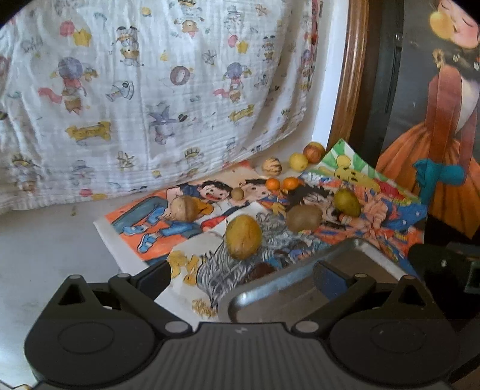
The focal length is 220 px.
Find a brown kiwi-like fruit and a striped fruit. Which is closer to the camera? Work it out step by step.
Brown kiwi-like fruit: at (303, 217), depth ≈ 37.1 cm
Striped fruit: at (271, 166), depth ≈ 56.8 cm
Compare the depths: 37.1 < 56.8
Closer to the camera: brown kiwi-like fruit
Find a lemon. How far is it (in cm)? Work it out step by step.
Location: (297, 161)
Edge pixels: (290, 155), (305, 169)
Size in pixels = √((305 − 290)² + (169 − 155)²) = 21 px
True size ≈ 5.8 cm
Distance from the camera = focal length × true size / size in pixels = 220 × 5.8 / 21 = 60.8 cm
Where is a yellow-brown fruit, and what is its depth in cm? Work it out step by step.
Location: (243, 236)
Edge pixels: (234, 218), (251, 256)
Size in pixels = √((251 − 234)² + (256 − 218)²) = 42 px
True size ≈ 6.0 cm
Distance from the camera = focal length × true size / size in pixels = 220 × 6.0 / 42 = 31.4 cm
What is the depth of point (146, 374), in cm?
3.9
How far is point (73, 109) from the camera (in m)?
0.226
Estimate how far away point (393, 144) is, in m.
0.762
